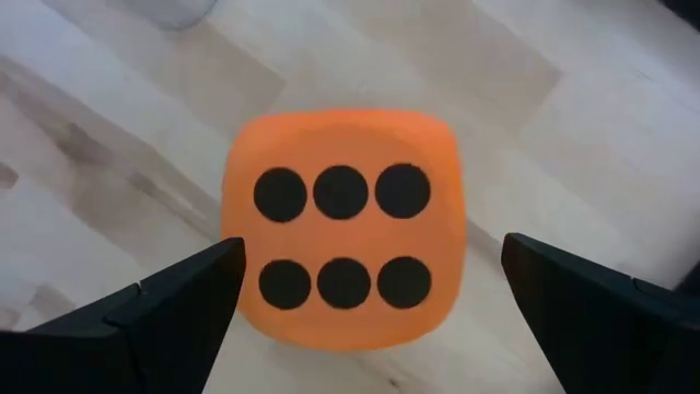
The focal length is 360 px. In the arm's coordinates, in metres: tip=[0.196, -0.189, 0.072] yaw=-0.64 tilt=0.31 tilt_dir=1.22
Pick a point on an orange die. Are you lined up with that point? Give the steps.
Orange die: at (343, 208)
Going straight down, the gripper lands at: (382, 254)
Error right in the image ≈ -0.011 m
Error up in the image ≈ 0.014 m
Image right, in the arm's axes = (cos(yaw), sin(yaw)) = (cos(-0.64), sin(-0.64)) = (0.802, -0.597)
Image up, in the arm's axes = (-sin(yaw), cos(yaw)) = (0.597, 0.802)
Move = error right × image right + error up × image up = -0.011 × (0.802, -0.597) + 0.014 × (0.597, 0.802) = (0.000, 0.018) m
New position = tip + move = (0.196, -0.189) + (0.000, 0.018) = (0.196, -0.171) m
Length of the move = √(0.000² + 0.018²) = 0.018 m
Lined up (within 0.02 m)? 0.018 < 0.02, so yes
